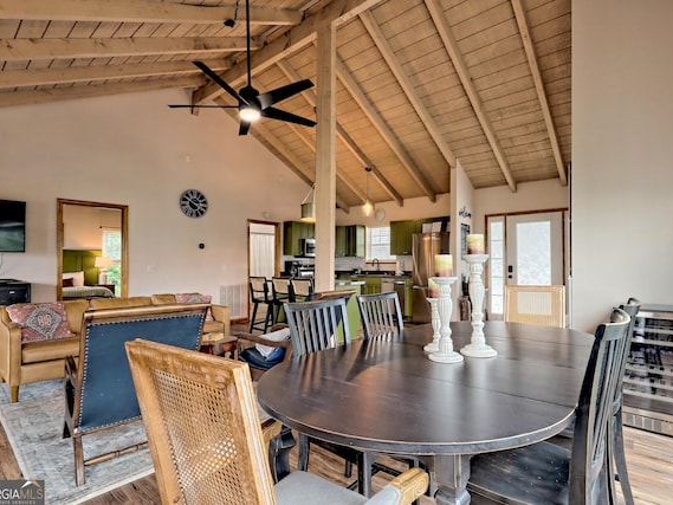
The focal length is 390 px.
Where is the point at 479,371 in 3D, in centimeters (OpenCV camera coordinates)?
(57, 48, 155)

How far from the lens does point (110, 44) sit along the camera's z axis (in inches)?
165

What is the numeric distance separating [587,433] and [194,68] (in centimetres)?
648

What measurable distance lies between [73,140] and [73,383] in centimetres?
460

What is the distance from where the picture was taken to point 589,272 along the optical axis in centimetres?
331

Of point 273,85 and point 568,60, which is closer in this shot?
point 568,60

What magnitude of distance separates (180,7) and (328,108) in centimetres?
170

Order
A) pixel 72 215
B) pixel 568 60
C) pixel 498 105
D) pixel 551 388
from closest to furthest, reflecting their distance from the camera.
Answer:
pixel 551 388
pixel 568 60
pixel 498 105
pixel 72 215

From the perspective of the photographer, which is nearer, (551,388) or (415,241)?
(551,388)

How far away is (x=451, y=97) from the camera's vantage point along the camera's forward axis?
17.9 ft

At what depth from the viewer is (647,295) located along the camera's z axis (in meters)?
3.04

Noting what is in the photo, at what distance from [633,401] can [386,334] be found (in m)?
2.00

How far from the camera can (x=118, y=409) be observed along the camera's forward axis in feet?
7.86

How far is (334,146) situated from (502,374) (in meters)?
3.46

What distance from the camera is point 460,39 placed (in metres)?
4.63

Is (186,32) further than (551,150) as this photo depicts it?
No

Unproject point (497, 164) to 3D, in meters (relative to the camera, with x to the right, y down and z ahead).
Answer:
(2.74, -1.49, 6.55)

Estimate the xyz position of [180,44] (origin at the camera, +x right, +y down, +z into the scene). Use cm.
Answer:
(-187, -250, 474)

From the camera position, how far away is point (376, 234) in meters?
8.97

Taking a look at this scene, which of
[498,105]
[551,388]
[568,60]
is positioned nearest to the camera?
[551,388]

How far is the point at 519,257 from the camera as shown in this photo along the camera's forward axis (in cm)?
692

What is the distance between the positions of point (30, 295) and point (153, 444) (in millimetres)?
5143

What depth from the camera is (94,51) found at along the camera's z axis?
13.4 feet
